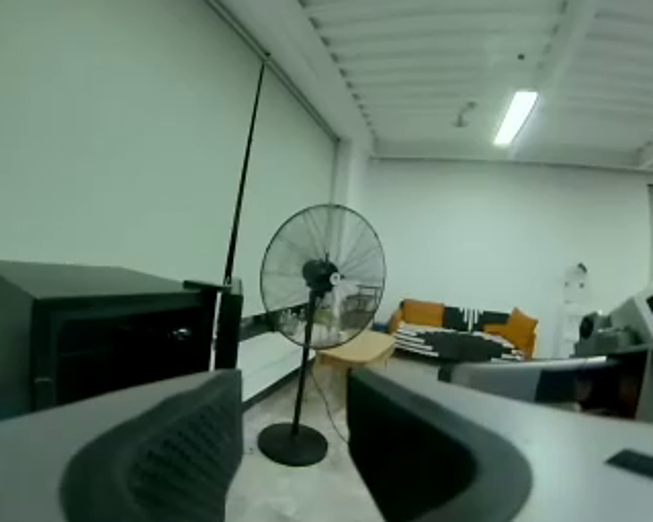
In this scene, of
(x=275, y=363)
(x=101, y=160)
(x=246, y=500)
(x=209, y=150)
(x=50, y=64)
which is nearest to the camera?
(x=50, y=64)

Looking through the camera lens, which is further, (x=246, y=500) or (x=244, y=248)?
(x=244, y=248)

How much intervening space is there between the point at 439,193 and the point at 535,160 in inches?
53.94

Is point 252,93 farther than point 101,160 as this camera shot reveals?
Yes

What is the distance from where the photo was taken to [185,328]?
605 millimetres

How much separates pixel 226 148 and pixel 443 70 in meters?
2.060

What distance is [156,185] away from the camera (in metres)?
1.307

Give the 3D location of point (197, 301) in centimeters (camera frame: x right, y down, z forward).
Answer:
(-25.5, 8.6, 58.4)

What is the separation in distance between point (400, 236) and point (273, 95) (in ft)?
8.748

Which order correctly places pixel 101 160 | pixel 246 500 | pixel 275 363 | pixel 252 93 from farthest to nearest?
pixel 275 363 → pixel 252 93 → pixel 246 500 → pixel 101 160

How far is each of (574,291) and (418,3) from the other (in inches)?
146.67

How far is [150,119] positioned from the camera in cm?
119.4

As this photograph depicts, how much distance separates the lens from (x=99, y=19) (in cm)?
82.1

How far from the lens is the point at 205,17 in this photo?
1.350m

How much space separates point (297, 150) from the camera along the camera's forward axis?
102.66 inches

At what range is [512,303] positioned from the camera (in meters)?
3.709

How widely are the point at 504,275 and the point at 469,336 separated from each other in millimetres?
926

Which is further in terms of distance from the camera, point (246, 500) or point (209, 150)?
point (209, 150)

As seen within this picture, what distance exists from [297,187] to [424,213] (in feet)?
6.992

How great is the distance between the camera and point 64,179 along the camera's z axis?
884 millimetres

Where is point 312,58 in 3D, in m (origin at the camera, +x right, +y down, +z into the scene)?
(-0.087, -1.618, 2.150)

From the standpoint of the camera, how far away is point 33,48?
633 millimetres

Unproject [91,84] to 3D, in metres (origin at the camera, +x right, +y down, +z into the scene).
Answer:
(-0.921, -0.677, 0.885)
